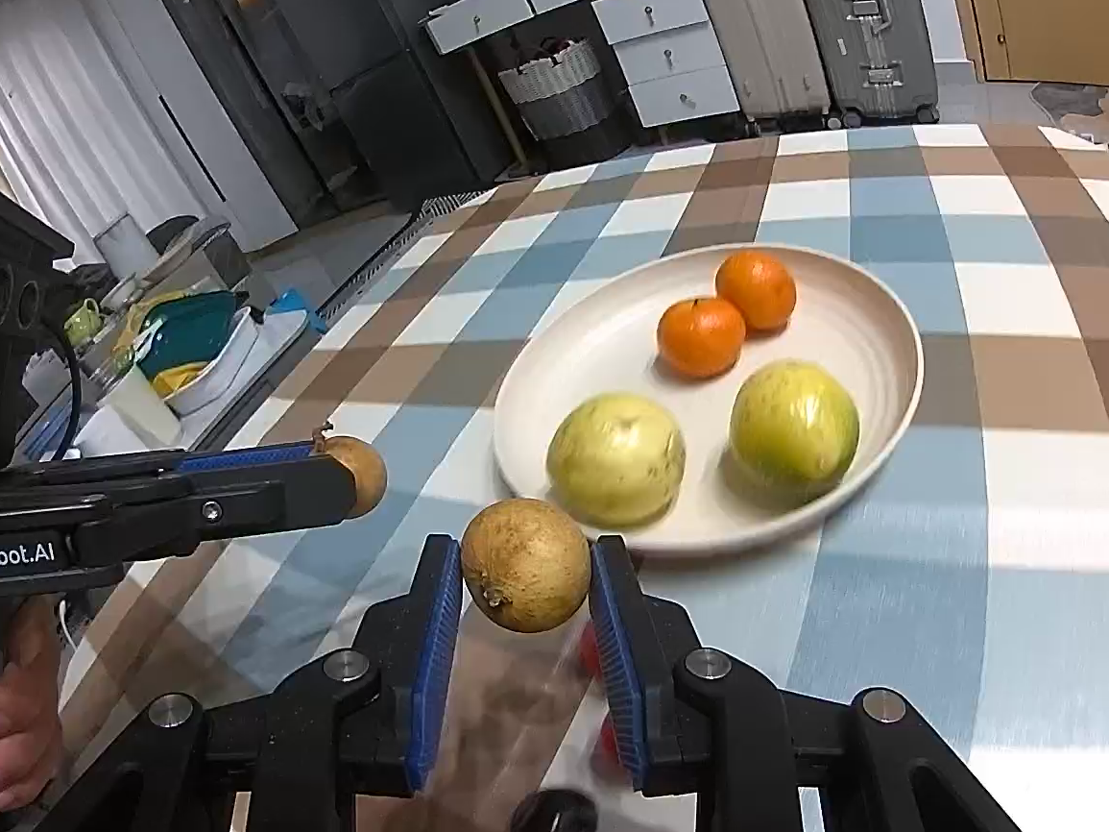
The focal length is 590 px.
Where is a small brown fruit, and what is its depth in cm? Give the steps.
Position in the image: (523, 550)
Edge pixels: (525, 499), (525, 631)
Span in pixels = 631 - 499 = 132 px
Physical span ~ 2.7 cm
Distance from the camera = focal length * physical span / span in pixels = 590 * 2.7 / 132 = 12.1 cm
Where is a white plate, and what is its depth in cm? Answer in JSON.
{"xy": [849, 324], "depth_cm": 25.3}
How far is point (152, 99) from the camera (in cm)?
265.4
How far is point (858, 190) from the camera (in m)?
0.354
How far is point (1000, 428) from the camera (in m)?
0.182
